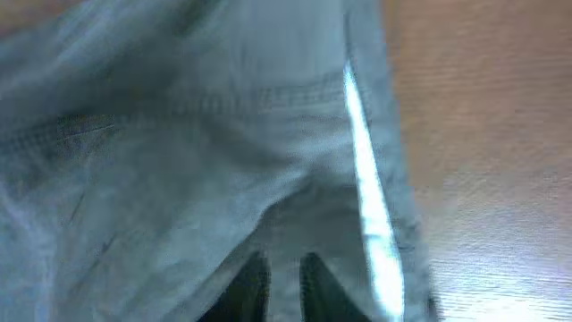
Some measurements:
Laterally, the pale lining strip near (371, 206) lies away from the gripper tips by 53 mm right.
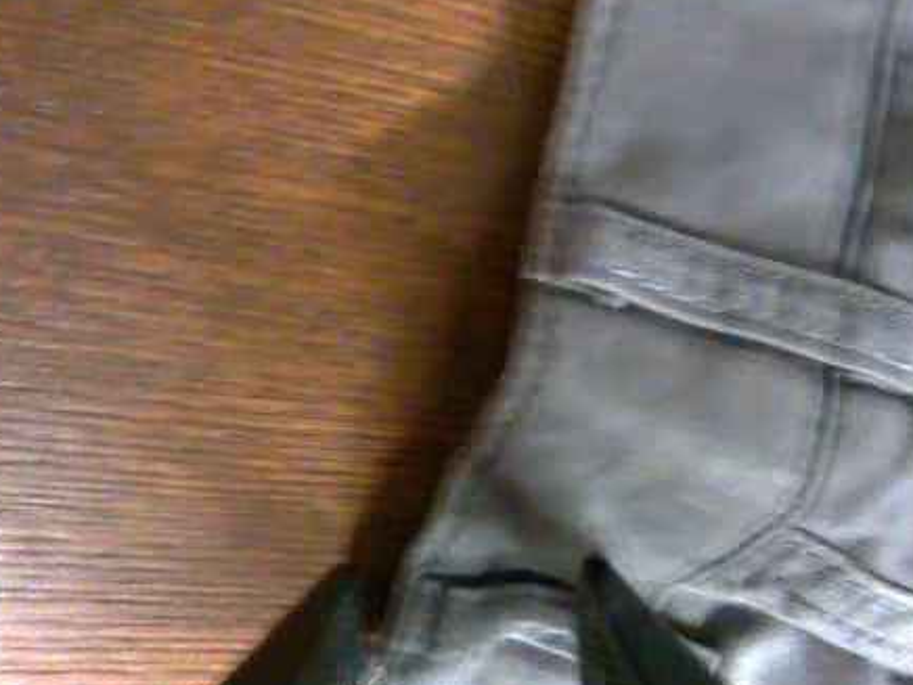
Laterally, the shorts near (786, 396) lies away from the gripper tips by 49 mm right.
